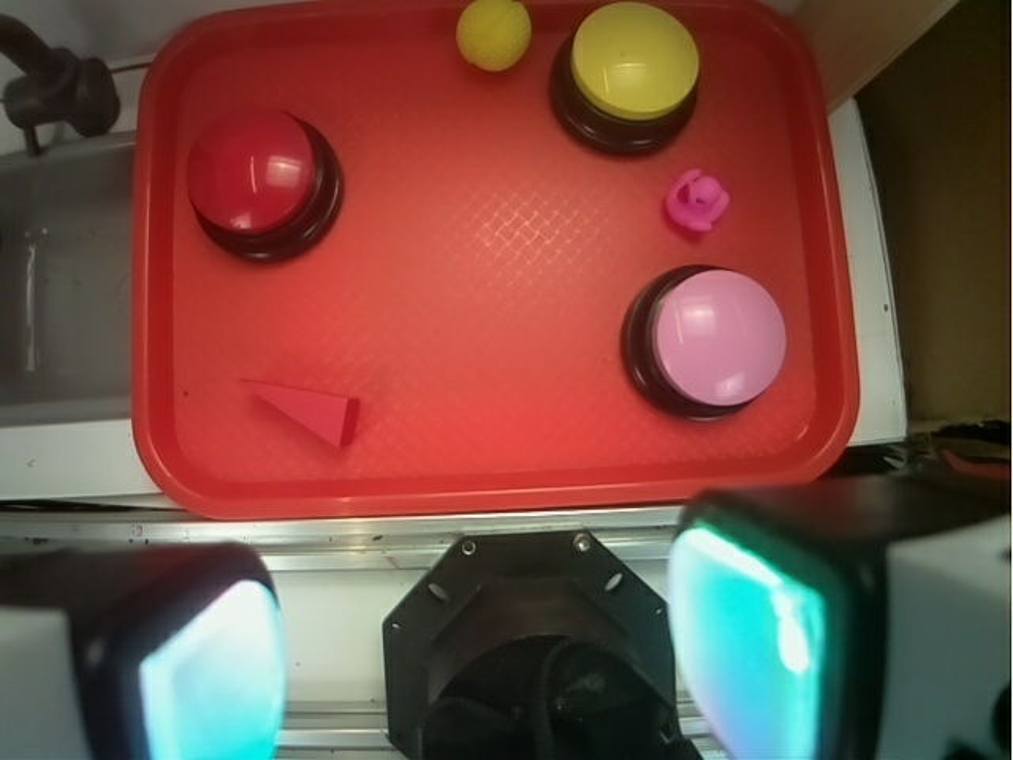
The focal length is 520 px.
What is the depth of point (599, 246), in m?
0.300
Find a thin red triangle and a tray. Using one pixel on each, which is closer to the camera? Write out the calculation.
Thin red triangle: pixel (328, 415), depth ≈ 26.7 cm
Tray: pixel (480, 268), depth ≈ 29.9 cm
Depths: 26.7 < 29.9
Closer to the camera: thin red triangle
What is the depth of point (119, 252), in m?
0.304
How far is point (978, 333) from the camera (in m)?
0.263
